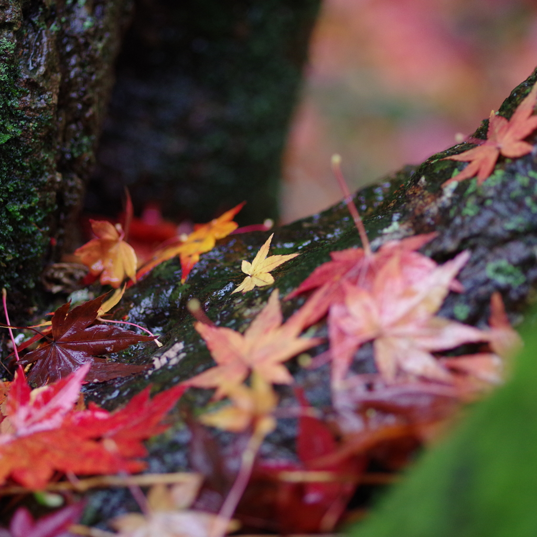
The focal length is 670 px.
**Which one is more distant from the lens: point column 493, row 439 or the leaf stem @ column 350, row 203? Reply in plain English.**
The leaf stem @ column 350, row 203 sits farther back.

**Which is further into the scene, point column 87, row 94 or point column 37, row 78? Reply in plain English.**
Looks like point column 87, row 94.

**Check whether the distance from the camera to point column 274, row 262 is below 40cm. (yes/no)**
yes

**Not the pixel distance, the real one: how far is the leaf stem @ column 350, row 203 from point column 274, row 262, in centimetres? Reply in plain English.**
Somewhere around 4.2cm.

